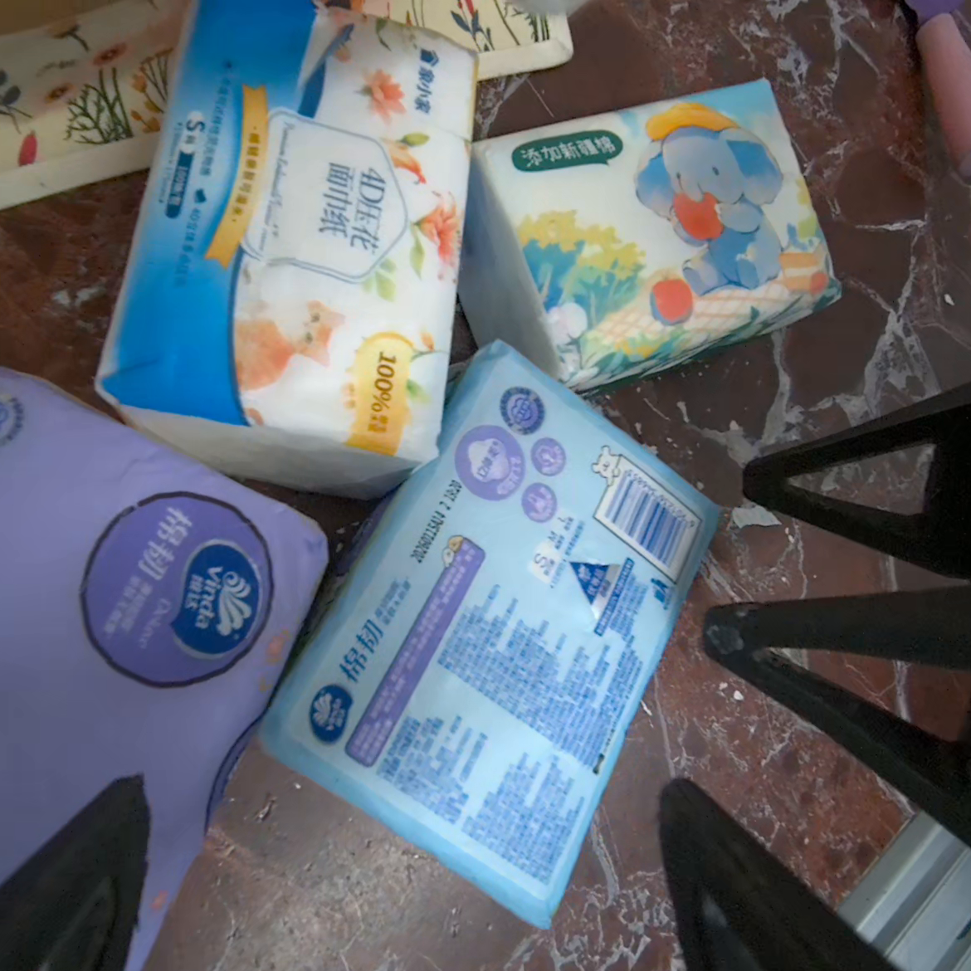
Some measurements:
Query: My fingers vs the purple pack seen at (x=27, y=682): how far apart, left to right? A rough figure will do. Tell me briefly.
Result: Estimate: 0.09 m left.
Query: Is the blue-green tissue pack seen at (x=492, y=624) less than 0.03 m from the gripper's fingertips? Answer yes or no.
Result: No.
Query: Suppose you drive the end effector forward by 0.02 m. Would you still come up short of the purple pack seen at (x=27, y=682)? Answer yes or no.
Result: Yes.
